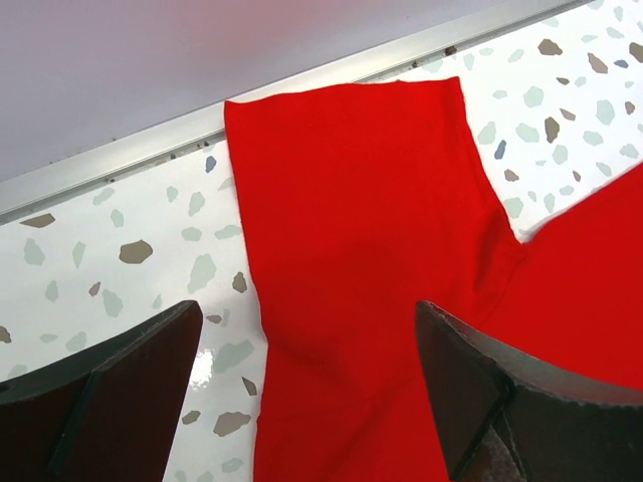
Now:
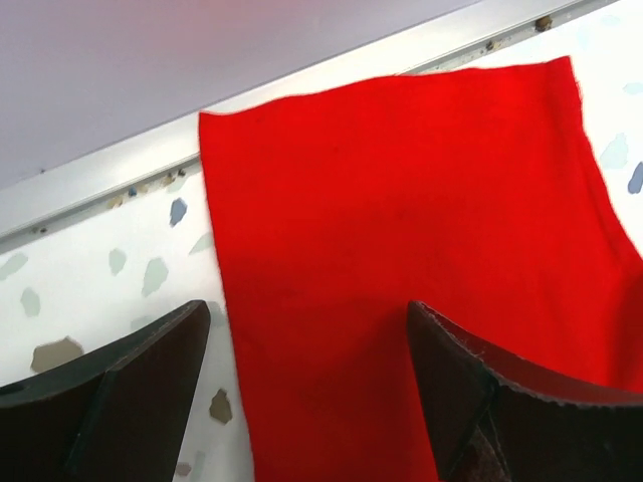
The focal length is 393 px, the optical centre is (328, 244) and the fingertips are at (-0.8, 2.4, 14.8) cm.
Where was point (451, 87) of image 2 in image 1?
[387, 93]
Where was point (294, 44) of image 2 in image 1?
[287, 60]
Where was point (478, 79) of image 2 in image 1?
[404, 87]
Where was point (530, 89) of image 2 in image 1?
[435, 97]
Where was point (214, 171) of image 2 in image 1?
[234, 140]
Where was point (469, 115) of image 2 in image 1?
[398, 111]
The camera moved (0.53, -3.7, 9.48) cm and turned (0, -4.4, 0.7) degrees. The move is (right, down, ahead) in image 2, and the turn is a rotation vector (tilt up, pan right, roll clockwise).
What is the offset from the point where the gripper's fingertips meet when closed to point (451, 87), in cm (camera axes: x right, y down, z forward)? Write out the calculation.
Match in image 1: (387, 93)
Lens distortion: small
Corrected for the turn = (387, 93) rotated by (0, 4.4, -0.7) degrees = (416, 90)
Parallax in x = 416 - 451 = -35 px
Pixels from centre = 416 - 328 = 88 px
Depth = (focal length * move right - pixels from centre * move ahead) / parallax = (393 * 0.53 - 88 * 9.48) / (-35) = (208.29 - 834.24) / (-35) = -625.95 / (-35) = 17.9 cm
Right of the camera = (x - centre x) * depth / focal length = (451 - 328) * 17.9 / 393 = 5.6 cm
Down from the camera = (y - centre y) * depth / focal length = (87 - 244) * 17.9 / 393 = -7.2 cm
From the fingertips = (right, down, depth) - fingertips = (5.6, -7.2, 17.9) - (-0.8, 2.4, 14.8) = (6.4, -9.6, 3.1) cm
Is that point where the fingertips would close? no
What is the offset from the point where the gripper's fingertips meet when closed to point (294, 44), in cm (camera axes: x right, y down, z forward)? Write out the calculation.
Match in image 1: (287, 60)
Lens distortion: small
Corrected for the turn = (287, 60) rotated by (0, 4.4, -0.7) degrees = (315, 61)
Parallax in x = 315 - 294 = 21 px
Pixels from centre = 315 - 328 = -13 px
Depth = (focal length * move right - pixels from centre * move ahead) / parallax = (393 * 0.53 - (-13) * 9.48) / 21 = (208.29 - (-123.24)) / 21 = 331.53 / 21 = 15.8 cm
Right of the camera = (x - centre x) * depth / focal length = (294 - 328) * 15.8 / 393 = -1.4 cm
Down from the camera = (y - centre y) * depth / focal length = (44 - 244) * 15.8 / 393 = -8.0 cm
From the fingertips = (right, down, depth) - fingertips = (-1.4, -8.0, 15.8) - (-0.8, 2.4, 14.8) = (-0.6, -10.4, 1.0) cm
Is that point where the fingertips would close? no
